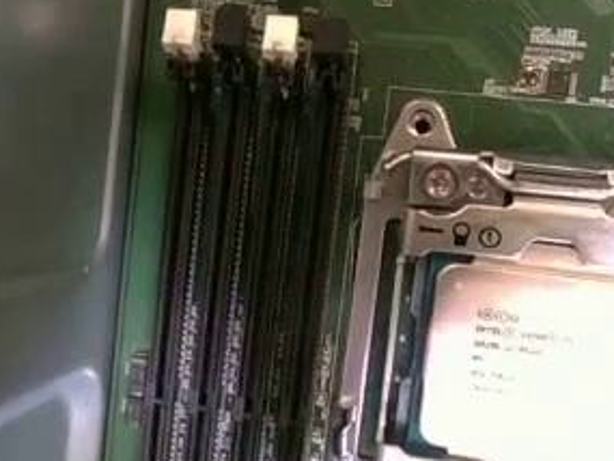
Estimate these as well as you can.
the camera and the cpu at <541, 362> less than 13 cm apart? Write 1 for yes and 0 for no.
0
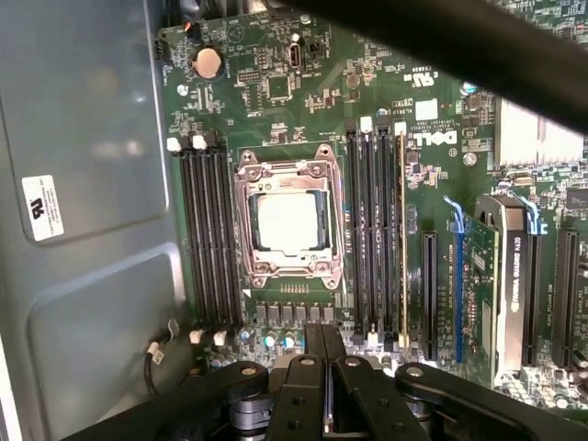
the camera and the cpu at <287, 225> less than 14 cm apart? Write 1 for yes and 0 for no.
0
